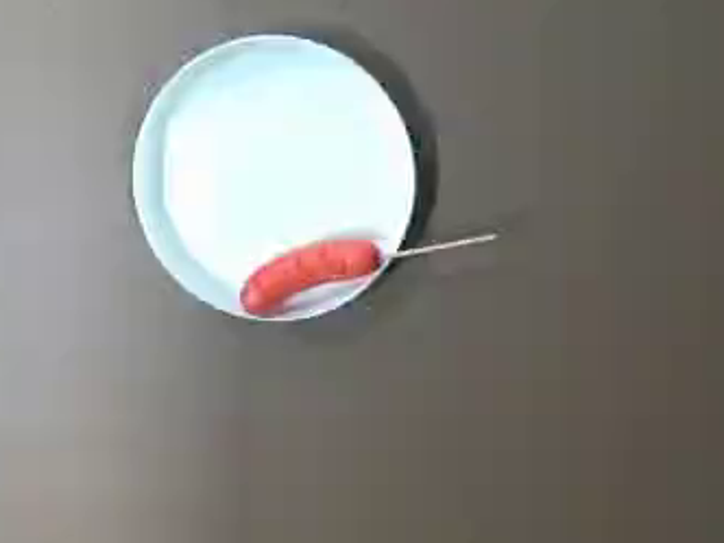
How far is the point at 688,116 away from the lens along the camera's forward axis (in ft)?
1.860

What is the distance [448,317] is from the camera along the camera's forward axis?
591mm

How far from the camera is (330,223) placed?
0.575 m

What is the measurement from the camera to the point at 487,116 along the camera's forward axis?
22.31 inches

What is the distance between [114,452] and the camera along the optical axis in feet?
2.001

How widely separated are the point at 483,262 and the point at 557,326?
6.9cm

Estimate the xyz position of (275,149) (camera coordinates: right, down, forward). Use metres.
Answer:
(-0.058, -0.080, 0.566)

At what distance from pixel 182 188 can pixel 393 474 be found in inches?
10.00

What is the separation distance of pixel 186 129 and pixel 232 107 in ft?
0.111

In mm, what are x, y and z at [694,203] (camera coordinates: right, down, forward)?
(220, -44, 578)

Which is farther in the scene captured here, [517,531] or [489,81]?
[517,531]

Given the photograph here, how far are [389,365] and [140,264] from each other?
18.8 centimetres

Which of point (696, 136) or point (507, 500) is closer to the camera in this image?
point (696, 136)

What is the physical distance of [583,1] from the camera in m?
0.554

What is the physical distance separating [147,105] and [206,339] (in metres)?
0.163

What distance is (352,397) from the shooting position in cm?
60.2

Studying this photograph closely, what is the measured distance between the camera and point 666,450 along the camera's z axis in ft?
2.000

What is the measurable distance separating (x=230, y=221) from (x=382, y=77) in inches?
5.43

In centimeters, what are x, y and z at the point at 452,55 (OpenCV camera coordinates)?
(5.7, -13.7, 56.0)

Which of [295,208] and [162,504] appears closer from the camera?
[295,208]

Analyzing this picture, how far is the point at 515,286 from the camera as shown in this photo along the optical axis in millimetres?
588
